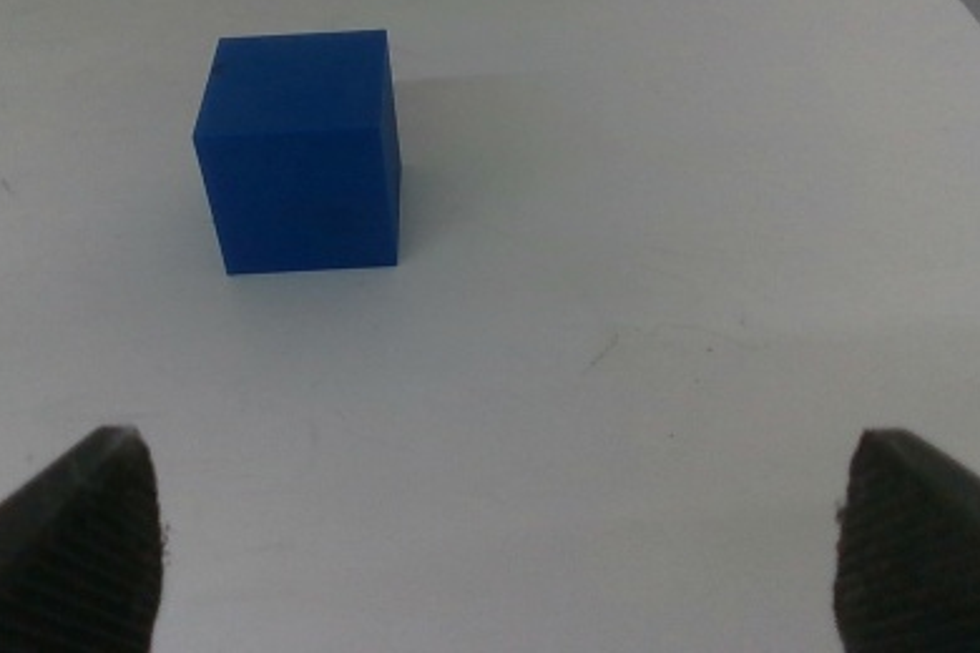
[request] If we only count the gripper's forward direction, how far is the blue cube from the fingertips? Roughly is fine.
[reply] Approx. 19 cm.
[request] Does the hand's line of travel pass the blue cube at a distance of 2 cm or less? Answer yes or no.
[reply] No.
